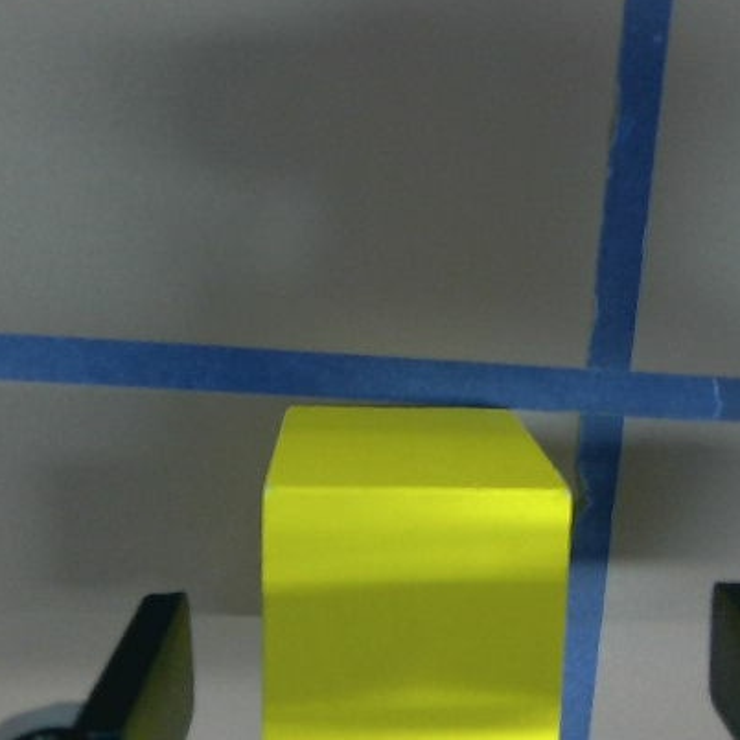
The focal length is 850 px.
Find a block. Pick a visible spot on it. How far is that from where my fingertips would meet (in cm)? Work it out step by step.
Where the fingertips would meet: at (444, 607), depth ≈ 16.0 cm
Block: at (416, 523), depth ≈ 13.2 cm
Forward = object depth - fingertip depth = 13.2 - 16.0 = -2.8 cm
Right of the fingertips ≈ -0.7 cm
Down from the fingertips ≈ -2.3 cm
Straight-line distance = √(forward² + right² + down²) = √((-2.8)² + (-0.7)² + (-2.3)²) = 3.7 cm
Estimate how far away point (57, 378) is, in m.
0.182
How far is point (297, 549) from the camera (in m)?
0.131
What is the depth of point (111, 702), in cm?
11.3
